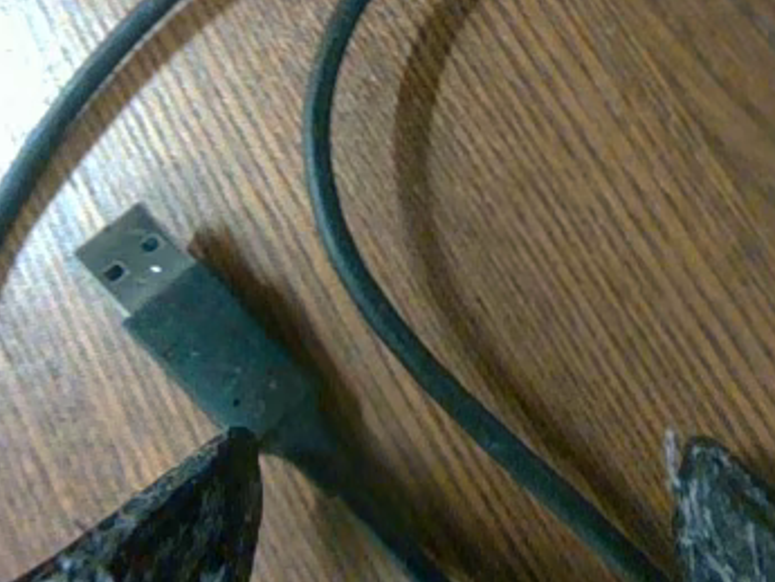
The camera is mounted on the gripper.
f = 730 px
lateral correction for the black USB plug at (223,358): left
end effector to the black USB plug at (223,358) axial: 13 millimeters
